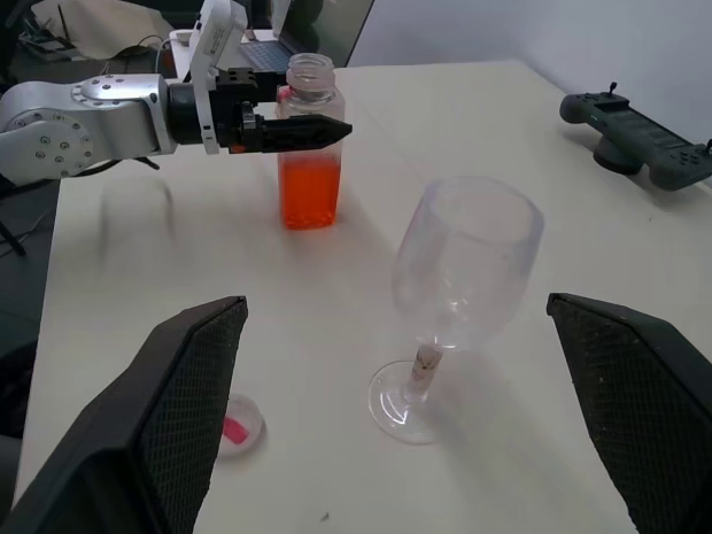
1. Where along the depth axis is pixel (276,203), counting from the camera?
47.2 centimeters
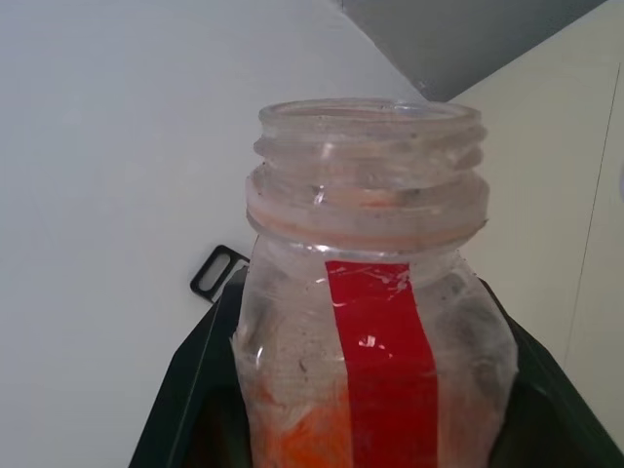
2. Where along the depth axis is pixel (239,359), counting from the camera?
6.3 centimeters
